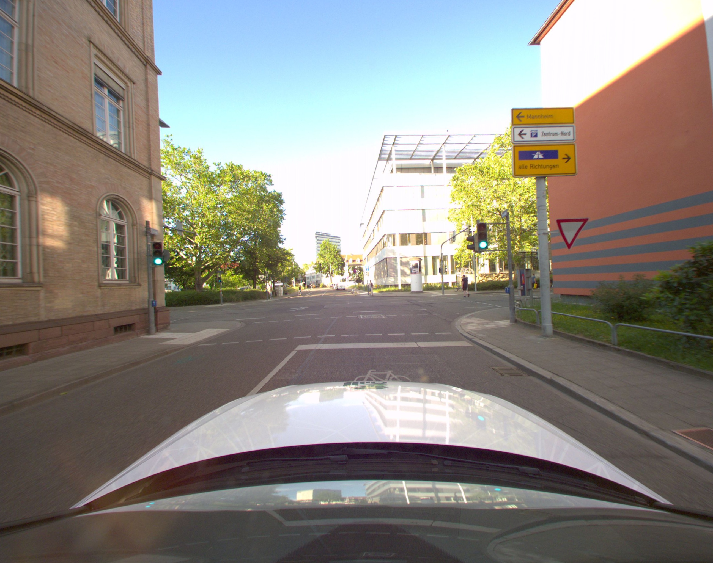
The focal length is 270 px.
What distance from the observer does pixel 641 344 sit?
4645 millimetres

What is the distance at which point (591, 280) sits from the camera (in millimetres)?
10276

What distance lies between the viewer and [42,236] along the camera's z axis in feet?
20.6

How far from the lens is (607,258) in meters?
9.63

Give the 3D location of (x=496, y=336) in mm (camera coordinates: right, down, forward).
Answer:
(3455, 1422, 6829)

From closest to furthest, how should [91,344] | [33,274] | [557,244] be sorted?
[33,274] < [91,344] < [557,244]

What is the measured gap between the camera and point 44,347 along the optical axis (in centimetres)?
615

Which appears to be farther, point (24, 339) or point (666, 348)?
point (24, 339)

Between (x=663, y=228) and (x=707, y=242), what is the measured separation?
5.51 metres

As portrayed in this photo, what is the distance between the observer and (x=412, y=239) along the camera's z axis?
4272 centimetres

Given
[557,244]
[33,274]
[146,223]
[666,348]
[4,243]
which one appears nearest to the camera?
[666,348]

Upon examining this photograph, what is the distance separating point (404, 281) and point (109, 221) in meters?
37.1

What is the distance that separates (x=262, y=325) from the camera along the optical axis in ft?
36.0

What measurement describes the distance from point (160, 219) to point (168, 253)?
1925 millimetres

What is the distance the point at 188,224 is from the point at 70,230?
2111cm

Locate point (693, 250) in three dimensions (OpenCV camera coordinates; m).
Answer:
(5.11, -0.44, 4.10)

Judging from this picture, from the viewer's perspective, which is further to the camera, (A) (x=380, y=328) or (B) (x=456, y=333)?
(A) (x=380, y=328)

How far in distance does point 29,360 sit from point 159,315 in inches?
164

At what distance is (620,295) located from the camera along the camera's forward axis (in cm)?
637

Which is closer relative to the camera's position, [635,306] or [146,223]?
[635,306]

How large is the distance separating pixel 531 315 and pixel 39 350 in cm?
1259

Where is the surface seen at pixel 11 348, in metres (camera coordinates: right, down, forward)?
(-7.48, 1.44, 5.70)

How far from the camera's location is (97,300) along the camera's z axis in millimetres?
7648
